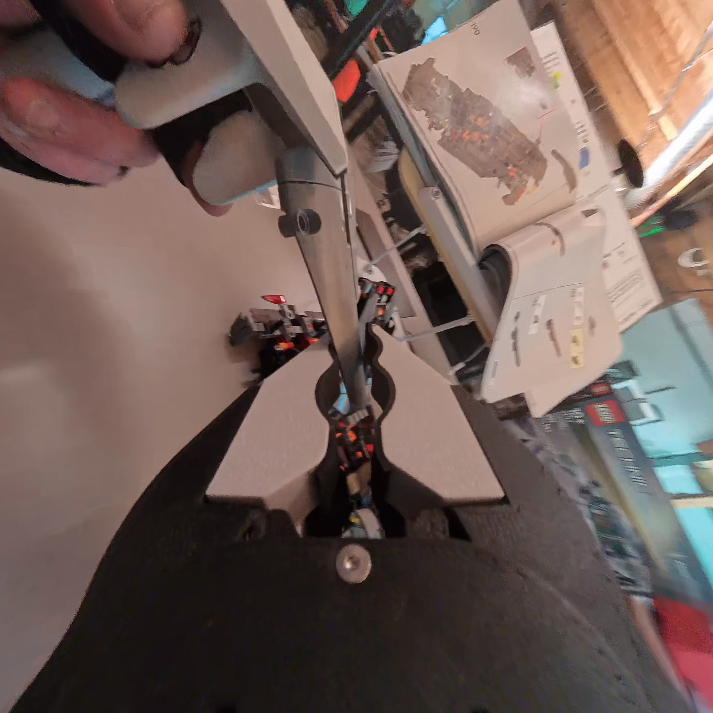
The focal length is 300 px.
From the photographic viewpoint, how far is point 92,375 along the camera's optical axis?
186 millimetres

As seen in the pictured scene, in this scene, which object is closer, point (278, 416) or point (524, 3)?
point (278, 416)

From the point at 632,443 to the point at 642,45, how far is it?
6.470 meters

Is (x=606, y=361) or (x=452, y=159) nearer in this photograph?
(x=452, y=159)

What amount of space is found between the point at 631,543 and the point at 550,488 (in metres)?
0.698

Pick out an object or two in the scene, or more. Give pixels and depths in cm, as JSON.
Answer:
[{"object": "printed instruction booklet", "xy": [521, 154], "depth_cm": 36.4}]

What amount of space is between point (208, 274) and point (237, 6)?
0.748 feet

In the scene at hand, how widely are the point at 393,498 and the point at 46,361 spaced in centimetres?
21.4

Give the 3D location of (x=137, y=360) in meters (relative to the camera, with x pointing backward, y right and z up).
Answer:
(-0.209, -0.153, -0.003)

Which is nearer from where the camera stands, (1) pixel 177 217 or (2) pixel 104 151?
(2) pixel 104 151

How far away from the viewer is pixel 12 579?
13.6 centimetres

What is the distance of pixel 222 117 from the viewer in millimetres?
131

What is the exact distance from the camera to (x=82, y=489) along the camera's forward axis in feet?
0.537

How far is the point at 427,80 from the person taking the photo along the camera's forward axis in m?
0.346

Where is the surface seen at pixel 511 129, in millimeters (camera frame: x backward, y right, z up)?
(-360, 186, 274)

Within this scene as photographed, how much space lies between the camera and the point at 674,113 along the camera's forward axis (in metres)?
3.845

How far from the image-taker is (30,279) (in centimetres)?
18.1

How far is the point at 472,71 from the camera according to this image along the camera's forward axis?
0.356 meters
